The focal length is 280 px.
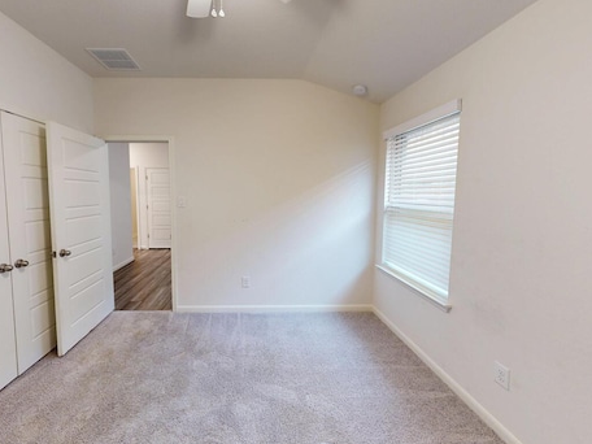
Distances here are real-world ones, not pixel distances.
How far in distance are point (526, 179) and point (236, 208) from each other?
226cm

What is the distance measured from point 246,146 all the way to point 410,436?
102 inches

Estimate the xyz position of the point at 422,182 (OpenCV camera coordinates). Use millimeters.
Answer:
(1008, -352, 2522)

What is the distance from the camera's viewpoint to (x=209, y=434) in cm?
158

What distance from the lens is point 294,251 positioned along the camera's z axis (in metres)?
3.12

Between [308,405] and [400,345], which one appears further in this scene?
[400,345]

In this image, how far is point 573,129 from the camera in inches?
55.1

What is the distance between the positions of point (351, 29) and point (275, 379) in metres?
2.54

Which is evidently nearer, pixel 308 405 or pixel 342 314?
pixel 308 405

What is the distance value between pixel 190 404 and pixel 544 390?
190 centimetres

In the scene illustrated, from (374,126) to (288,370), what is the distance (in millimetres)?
2503

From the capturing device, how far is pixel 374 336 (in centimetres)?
281

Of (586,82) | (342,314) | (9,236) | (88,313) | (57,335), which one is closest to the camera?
(586,82)

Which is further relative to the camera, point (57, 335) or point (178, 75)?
point (178, 75)

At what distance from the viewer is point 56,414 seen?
5.10 ft

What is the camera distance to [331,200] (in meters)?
3.13

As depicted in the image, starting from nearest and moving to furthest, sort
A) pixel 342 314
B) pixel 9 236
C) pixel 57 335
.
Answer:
pixel 9 236 < pixel 57 335 < pixel 342 314

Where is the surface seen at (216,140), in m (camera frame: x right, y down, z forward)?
(-0.89, -0.88, 2.80)

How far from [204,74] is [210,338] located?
101 inches

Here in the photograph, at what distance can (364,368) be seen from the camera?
2331 millimetres

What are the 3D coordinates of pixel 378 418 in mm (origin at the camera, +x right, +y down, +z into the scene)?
(453, 1167, 1849)

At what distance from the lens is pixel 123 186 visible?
15.1 ft

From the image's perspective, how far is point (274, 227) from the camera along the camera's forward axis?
3.05m
